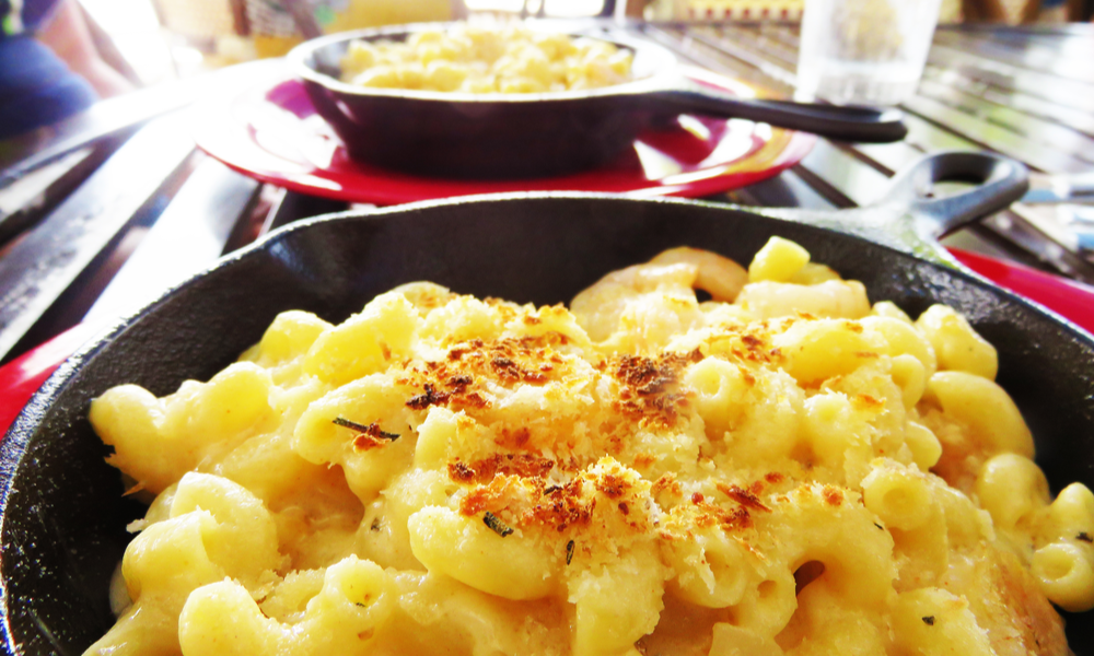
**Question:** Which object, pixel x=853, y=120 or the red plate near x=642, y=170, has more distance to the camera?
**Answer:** red plate near x=642, y=170

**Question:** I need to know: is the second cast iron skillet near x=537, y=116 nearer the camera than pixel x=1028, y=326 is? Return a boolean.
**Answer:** False

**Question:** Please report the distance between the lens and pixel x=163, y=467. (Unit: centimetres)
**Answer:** 21.7

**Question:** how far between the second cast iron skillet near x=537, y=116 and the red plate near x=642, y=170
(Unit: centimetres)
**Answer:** 6.1

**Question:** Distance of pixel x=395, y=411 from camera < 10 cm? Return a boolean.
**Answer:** False

